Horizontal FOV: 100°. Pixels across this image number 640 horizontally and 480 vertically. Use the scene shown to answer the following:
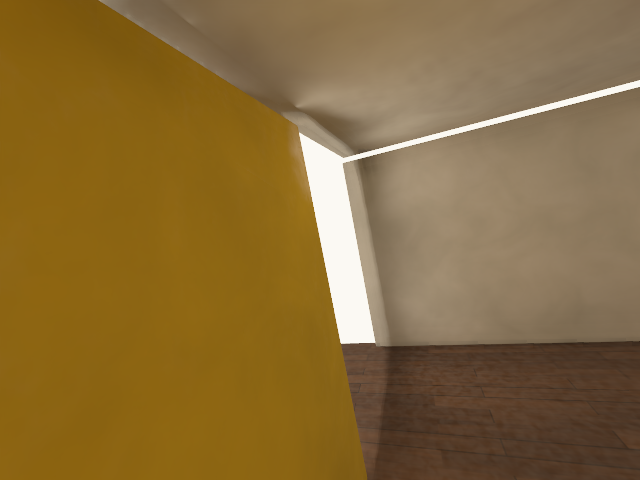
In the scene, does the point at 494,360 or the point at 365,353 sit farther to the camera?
the point at 365,353

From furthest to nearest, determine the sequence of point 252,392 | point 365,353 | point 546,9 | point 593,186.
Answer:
point 365,353 → point 593,186 → point 546,9 → point 252,392

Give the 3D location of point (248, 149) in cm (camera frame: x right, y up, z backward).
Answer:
(-19.9, 25.1, -74.8)

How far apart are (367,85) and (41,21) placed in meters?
0.92

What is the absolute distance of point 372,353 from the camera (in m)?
2.40

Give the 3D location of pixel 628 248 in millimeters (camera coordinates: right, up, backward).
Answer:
(2092, -58, -1826)

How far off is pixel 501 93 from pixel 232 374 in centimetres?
180.0

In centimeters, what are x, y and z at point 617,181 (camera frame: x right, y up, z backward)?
(197.7, 38.9, -179.0)

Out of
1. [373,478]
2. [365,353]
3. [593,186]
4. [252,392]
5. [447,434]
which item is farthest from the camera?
[365,353]

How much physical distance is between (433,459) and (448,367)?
78.8cm

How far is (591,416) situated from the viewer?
1.41 m

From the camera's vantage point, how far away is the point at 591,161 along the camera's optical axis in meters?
1.82

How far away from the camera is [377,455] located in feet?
4.68

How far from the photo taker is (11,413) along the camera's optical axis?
0.866 feet

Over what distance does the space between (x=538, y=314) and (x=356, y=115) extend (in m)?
2.03

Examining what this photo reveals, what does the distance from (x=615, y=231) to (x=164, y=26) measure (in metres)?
2.69

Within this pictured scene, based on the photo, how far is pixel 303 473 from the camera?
0.76 metres

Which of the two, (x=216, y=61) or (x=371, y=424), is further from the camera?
(x=371, y=424)

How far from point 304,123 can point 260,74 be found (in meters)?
0.51

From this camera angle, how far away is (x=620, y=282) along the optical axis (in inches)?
73.53

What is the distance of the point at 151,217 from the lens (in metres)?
0.44

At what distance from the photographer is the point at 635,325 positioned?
1.88 metres

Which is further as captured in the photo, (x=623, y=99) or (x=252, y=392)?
(x=623, y=99)
